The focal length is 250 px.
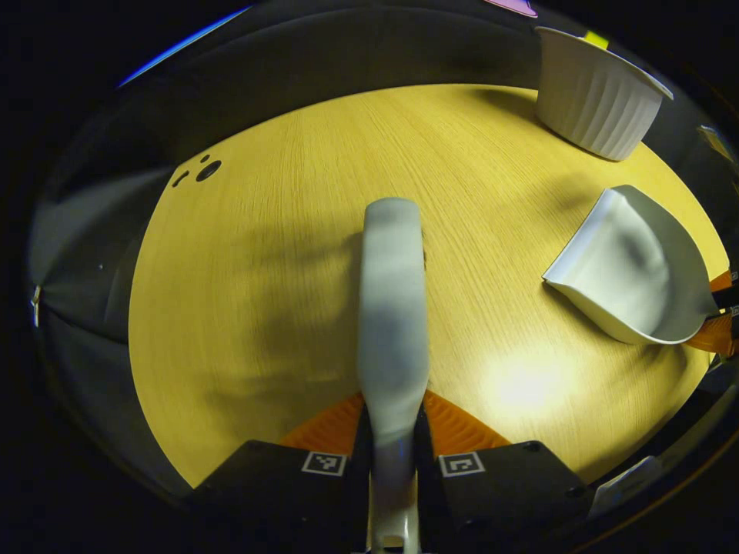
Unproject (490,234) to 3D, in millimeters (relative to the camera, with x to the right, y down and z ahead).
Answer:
(114, -47, 211)

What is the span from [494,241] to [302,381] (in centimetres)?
22.5

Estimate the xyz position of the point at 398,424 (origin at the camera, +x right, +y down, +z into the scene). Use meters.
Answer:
(0.012, 0.080, 0.097)

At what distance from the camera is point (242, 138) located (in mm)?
363

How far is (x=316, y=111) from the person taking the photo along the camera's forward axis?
354 millimetres

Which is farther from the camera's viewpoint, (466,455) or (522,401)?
(522,401)

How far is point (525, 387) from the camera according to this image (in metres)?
0.15

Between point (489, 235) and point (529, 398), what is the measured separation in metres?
0.17

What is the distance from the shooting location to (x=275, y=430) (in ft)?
0.56

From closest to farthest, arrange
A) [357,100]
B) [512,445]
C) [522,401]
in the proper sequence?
1. [512,445]
2. [522,401]
3. [357,100]

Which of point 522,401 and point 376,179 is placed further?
point 376,179

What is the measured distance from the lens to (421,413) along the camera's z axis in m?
0.11

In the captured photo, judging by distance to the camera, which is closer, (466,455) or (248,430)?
(466,455)

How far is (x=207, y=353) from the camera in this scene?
0.21 m

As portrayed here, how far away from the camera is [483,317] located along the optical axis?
184 millimetres

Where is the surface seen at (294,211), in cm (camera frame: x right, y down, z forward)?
(-8.5, -8.3, 26.0)

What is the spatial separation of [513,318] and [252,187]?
0.35 metres

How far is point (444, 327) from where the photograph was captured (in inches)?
7.40

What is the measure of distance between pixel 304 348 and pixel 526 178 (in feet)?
1.05

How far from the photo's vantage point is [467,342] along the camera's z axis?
7.06 inches

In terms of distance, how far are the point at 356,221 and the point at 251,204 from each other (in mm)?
152

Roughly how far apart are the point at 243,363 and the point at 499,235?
0.28m

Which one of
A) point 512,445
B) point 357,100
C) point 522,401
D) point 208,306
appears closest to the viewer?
point 512,445
